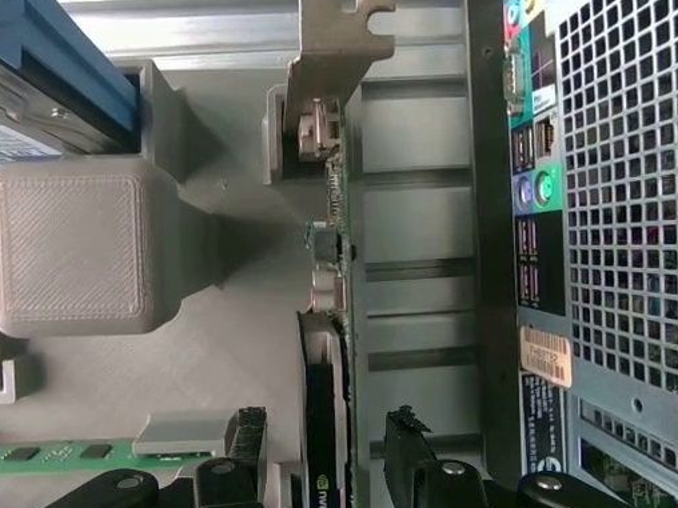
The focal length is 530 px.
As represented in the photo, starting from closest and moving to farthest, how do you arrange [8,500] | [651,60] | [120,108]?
[651,60], [120,108], [8,500]

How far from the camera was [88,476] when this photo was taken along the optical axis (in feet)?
0.701

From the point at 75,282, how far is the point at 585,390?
0.158 meters

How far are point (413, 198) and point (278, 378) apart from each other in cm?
9.8

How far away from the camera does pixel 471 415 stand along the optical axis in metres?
0.236

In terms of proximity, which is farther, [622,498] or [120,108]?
[622,498]

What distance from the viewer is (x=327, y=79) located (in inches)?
4.79

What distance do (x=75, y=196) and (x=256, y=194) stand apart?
14.3cm

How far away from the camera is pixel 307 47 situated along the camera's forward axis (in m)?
0.104

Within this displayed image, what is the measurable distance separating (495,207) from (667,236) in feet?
0.282

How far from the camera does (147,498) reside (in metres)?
0.089

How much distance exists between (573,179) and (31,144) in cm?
17.8

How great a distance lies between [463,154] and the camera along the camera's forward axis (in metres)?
0.235

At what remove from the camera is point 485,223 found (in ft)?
0.721

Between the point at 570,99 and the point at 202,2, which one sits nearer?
the point at 570,99

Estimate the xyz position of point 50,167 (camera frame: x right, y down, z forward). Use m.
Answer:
(-0.046, -0.014, 0.081)

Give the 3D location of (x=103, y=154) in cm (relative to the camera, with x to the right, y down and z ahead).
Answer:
(-8.5, -3.6, 18.4)

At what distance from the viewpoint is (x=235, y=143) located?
0.222m

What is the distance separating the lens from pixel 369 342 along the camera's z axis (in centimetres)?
23.2

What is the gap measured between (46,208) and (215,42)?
6.61 inches

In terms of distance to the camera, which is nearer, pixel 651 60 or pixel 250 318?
pixel 651 60

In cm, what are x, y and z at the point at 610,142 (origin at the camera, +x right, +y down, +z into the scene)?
(7.8, -3.2, 15.6)

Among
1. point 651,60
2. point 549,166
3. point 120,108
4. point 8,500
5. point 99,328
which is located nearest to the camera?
point 99,328
